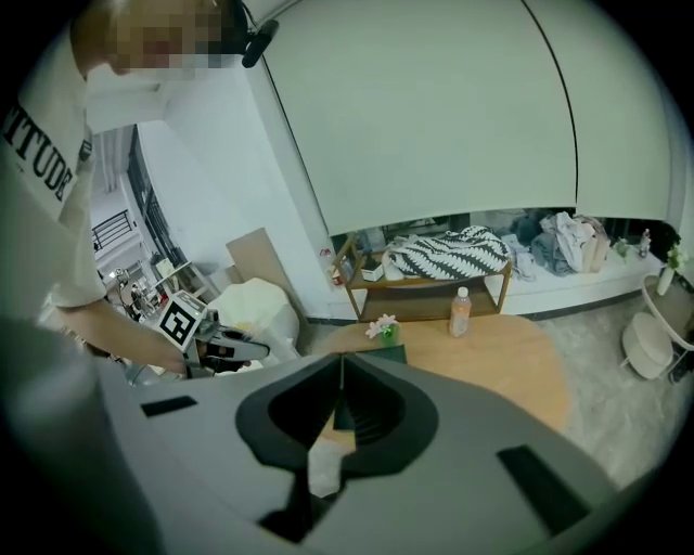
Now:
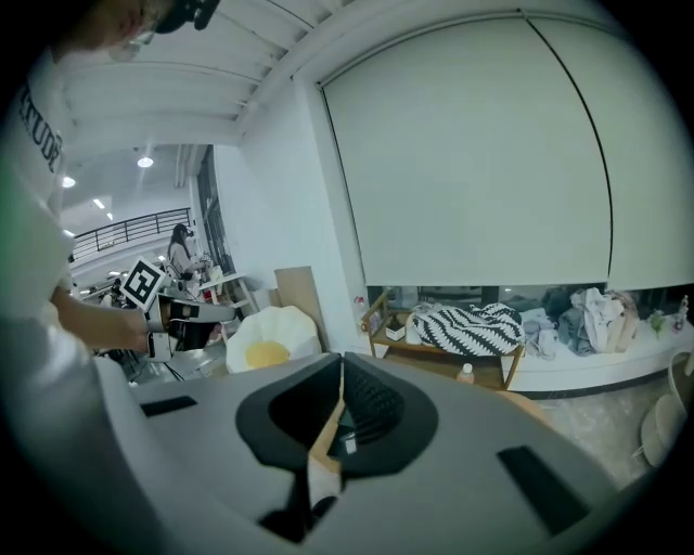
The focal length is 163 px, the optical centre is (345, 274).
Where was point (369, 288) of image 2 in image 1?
[333, 239]
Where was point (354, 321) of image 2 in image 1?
[324, 276]
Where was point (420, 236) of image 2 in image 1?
[380, 169]
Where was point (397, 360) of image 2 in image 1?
[379, 306]
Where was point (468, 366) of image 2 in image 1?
[463, 290]
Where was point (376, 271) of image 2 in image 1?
[338, 217]
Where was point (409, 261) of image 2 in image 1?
[372, 199]
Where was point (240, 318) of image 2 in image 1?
hidden
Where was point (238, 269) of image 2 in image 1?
[189, 258]
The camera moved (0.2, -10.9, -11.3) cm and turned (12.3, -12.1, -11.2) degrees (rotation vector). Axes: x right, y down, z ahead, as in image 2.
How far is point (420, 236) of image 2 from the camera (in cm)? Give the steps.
Match in image 1: (380, 169)
Lens distortion: too large to triangulate
Depth by eye ≈ 98.1 cm
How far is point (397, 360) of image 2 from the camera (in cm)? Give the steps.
Match in image 1: (379, 306)
Lens distortion: too large to triangulate
Depth by eye ≈ 87.9 cm
